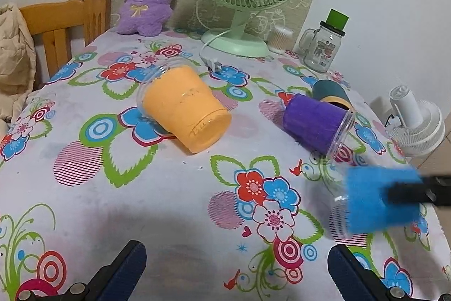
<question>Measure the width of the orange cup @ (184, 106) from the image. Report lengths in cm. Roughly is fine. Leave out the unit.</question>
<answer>6</answer>
